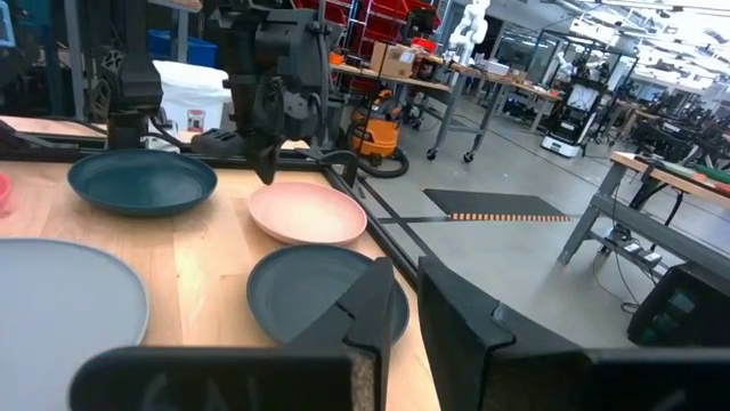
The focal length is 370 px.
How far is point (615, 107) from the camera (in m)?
5.175
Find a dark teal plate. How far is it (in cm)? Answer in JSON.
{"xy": [140, 183], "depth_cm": 56.0}
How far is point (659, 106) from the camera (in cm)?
485.0
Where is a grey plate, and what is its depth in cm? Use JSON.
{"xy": [74, 306], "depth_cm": 34.9}
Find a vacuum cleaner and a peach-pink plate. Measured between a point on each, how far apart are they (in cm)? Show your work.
Vacuum cleaner: pixel (373, 130), depth ≈ 316.2 cm
Peach-pink plate: pixel (305, 212), depth ≈ 62.3 cm
Gap in the image plane ≈ 68.3 cm
Depth gap = 316.2 − 62.3 = 253.9 cm
Straight-line distance = √(gap in the image plane² + depth gap²) = √(68.3² + 253.9²) = 262.9 cm
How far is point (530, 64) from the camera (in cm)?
525.9
